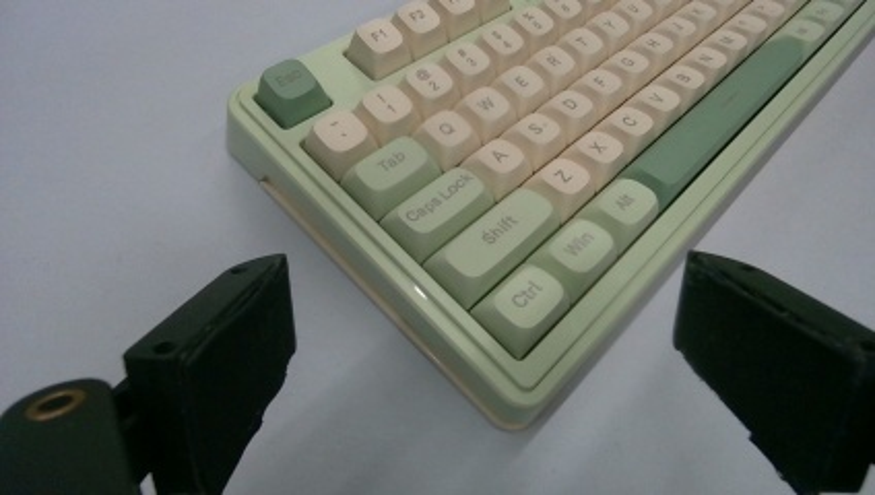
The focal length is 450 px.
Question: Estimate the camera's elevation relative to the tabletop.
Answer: approximately 13.3 centimeters

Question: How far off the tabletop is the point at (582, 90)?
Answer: approximately 2.9 centimeters

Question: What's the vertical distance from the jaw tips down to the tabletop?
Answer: approximately 3.5 centimeters

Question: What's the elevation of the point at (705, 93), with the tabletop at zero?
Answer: approximately 2.4 centimeters

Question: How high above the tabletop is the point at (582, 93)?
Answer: approximately 2.8 centimeters

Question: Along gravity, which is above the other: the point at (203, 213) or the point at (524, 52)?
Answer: the point at (524, 52)

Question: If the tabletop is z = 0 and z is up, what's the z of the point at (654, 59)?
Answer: approximately 2.8 centimeters

